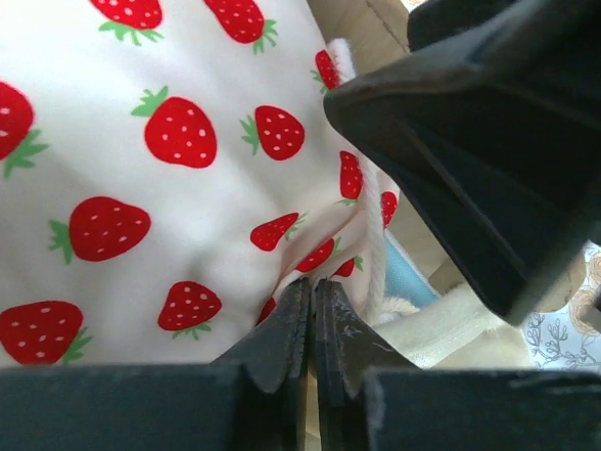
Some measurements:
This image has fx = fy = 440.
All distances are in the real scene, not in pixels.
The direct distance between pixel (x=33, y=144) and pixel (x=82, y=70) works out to 2.0 centimeters.
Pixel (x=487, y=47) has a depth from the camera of 6.7 centimeters.
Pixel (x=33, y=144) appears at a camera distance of 9.5 centimeters.
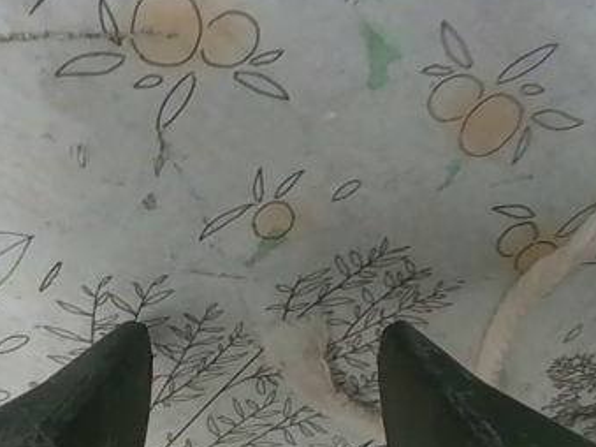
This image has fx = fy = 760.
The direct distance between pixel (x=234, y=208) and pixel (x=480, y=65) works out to 5.0 centimeters.
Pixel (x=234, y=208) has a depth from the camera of 13.9 centimeters.
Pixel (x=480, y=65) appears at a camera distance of 13.3 centimeters.
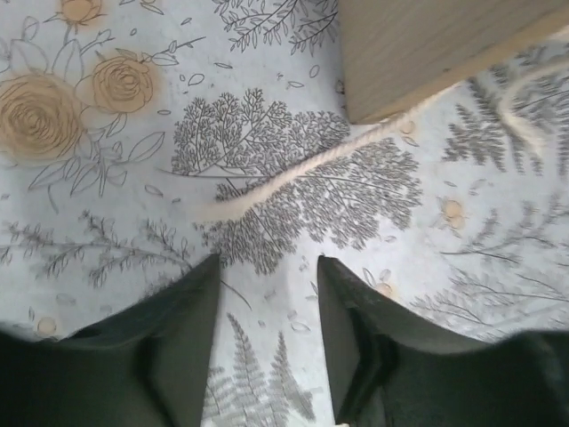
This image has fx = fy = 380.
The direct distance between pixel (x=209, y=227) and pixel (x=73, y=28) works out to 10.9 centimeters.
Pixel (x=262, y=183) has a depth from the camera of 19.0 centimeters.
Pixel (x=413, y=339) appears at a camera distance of 7.1 centimeters.
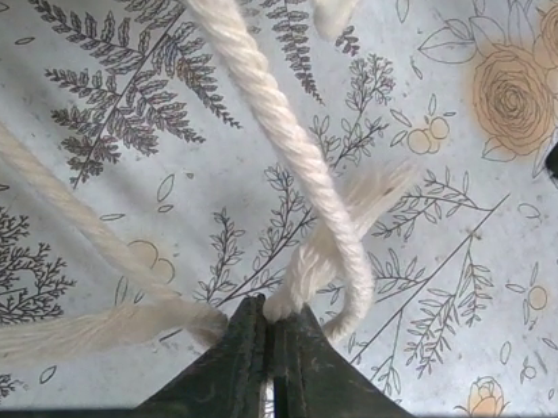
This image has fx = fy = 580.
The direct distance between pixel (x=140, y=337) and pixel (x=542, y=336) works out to 15.1 centimeters.
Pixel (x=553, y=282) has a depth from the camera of 22.4 centimeters.
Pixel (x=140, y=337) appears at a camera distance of 16.6 centimeters.
